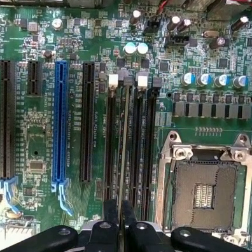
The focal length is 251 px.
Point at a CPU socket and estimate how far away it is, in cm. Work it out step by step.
Location: (206, 190)
Edges: (158, 183), (250, 190)
Span in pixels = √((250 − 158)² + (190 − 183)²) = 92 px
Real span ≈ 7.5 cm
Depth = focal length × real span ÷ span in pixels = 251 × 7.5 ÷ 92 = 20.5 cm
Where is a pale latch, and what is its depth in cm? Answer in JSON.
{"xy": [113, 80], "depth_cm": 17.6}
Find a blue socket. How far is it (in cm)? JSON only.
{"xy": [61, 121], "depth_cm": 18.7}
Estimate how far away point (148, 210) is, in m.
0.20
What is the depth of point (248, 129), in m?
0.20
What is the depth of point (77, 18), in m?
0.19
